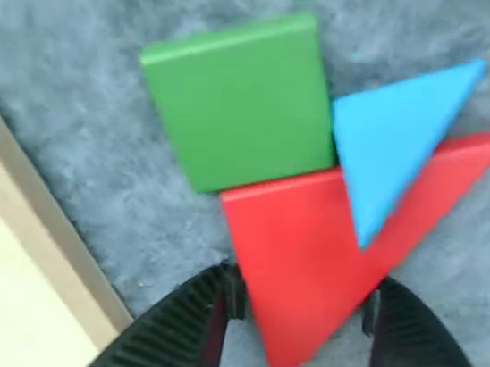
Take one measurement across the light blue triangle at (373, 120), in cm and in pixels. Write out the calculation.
Physical size ≈ 2.4 cm
Endpoints: (339, 97), (427, 157)
Size in pixels = sqrt((427 - 339)^2 + (157 - 97)^2) = 107 px
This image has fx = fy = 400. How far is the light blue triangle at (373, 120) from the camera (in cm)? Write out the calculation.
Depth = focal length * physical size / size in pixels = 400 * 2.4 / 107 = 9.0 cm
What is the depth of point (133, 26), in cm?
9.1
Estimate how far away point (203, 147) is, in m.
0.094
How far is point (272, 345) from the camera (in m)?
0.120
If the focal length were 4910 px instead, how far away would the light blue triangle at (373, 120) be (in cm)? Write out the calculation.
Depth = focal length * physical size / size in pixels = 4910 * 2.4 / 107 = 110.1 cm
